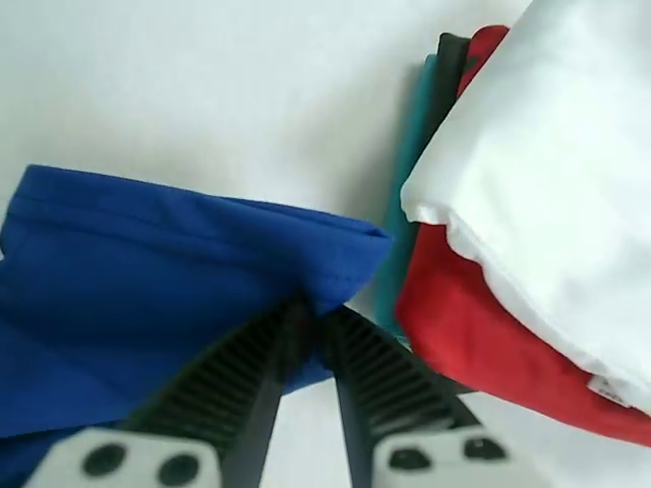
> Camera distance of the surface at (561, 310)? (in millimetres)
It's roughly 135 mm from the lens.
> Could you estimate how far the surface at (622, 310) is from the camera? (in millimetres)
138 mm, roughly.
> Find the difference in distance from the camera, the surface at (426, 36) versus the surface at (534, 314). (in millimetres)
95 mm farther.
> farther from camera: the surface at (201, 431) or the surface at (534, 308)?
That would be the surface at (534, 308).
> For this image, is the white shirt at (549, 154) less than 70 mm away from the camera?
Nope
